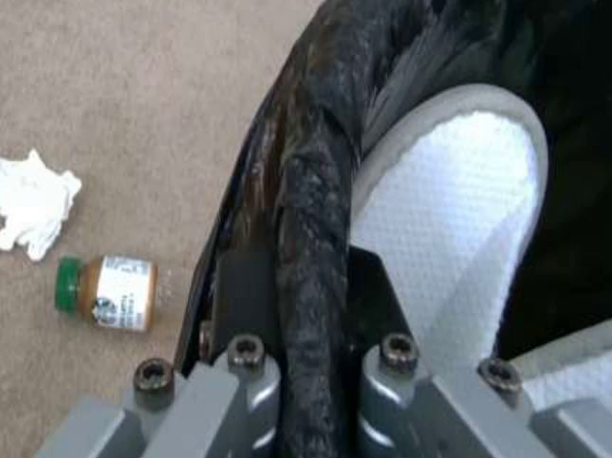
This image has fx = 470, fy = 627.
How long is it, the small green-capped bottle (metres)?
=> 0.091 m
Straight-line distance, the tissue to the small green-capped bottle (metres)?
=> 0.130 m
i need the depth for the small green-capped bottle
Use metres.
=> 0.432 m
